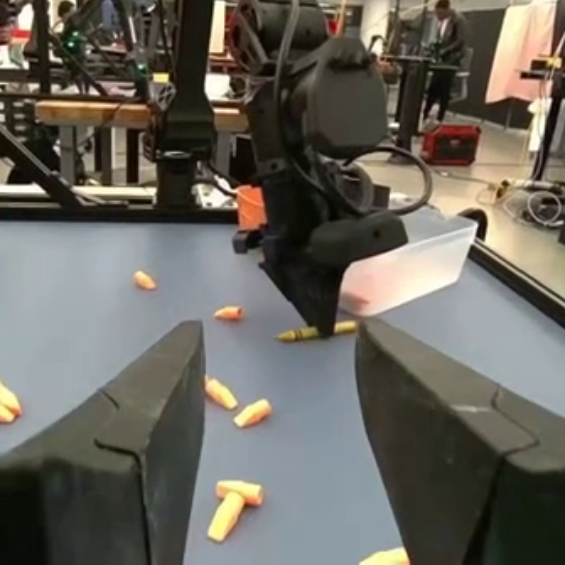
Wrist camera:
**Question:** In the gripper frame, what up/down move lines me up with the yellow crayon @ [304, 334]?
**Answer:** 17.0 cm down

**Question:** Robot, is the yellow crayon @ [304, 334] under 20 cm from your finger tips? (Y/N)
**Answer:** N

